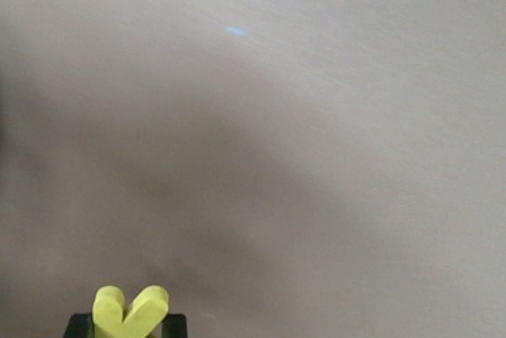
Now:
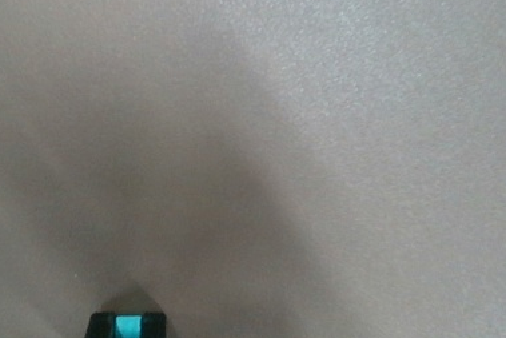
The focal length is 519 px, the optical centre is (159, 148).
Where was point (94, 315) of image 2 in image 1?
on the gripper
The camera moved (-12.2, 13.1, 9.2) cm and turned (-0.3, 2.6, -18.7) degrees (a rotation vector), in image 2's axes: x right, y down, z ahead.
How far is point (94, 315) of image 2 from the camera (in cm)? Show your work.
Same point in image 1: it moves with the camera, so can't triangulate
Depth ~ 15.7 cm
